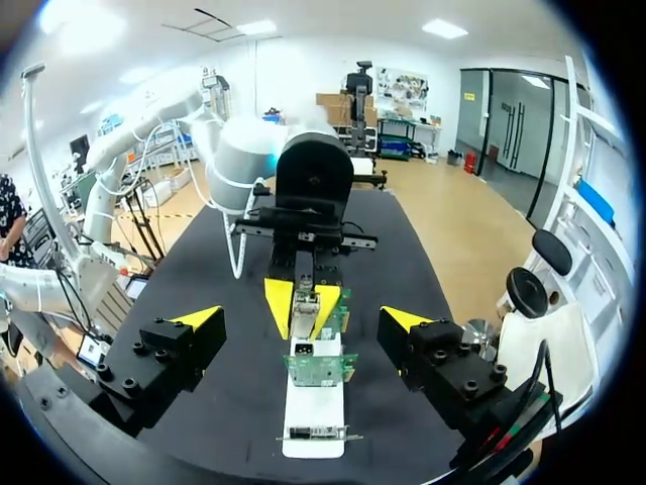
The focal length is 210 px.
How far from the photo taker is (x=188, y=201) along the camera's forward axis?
248.5 cm

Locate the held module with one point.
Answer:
(304, 301)

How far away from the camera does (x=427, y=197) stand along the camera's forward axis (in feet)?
7.550

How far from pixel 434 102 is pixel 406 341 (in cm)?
458.3

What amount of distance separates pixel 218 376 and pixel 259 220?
0.260 m

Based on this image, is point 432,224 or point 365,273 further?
point 432,224

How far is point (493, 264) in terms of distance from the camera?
53.73 inches

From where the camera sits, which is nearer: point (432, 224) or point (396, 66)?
point (432, 224)

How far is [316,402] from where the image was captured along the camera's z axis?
0.218 meters

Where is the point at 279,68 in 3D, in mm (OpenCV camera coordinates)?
(-533, -2861, 2768)

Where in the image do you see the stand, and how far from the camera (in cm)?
(314, 409), 21.0 cm

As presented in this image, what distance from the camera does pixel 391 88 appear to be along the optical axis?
294.5 cm

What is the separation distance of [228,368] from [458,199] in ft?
9.663

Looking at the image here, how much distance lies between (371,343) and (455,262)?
157.2 centimetres

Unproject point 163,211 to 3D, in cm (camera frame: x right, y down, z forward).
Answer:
(-197.1, -33.2, 235.1)

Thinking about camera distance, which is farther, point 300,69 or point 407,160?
point 407,160

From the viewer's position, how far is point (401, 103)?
3.101 m

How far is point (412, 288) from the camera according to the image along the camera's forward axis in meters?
0.387

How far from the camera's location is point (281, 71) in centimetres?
280.1
